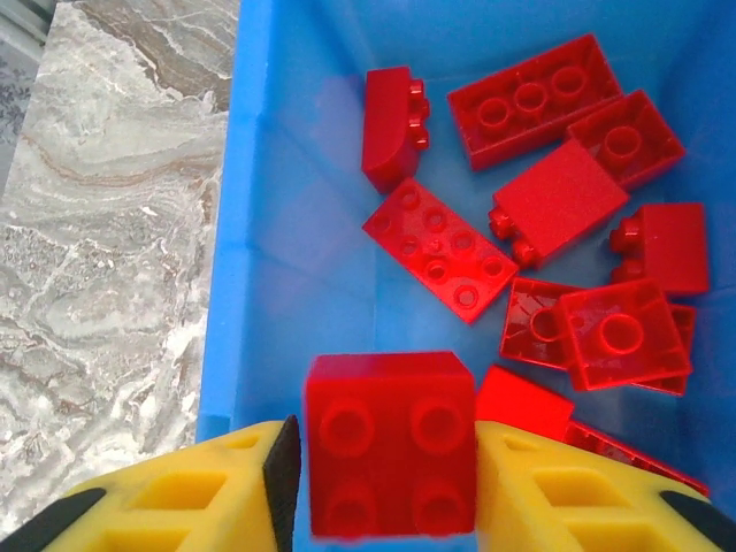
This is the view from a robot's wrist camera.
Question: how far is the red lego at (x=389, y=416) away from the gripper tips
Measure in inches. Just the number.
Answer: 0.6

Question: Horizontal alignment with the blue bin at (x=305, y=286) requires moving which way, left or right?
Answer: left

Question: if the hand moves 1.2 inches straight ahead, does it still fall short of the blue bin
Reply YES or NO.
Answer: YES

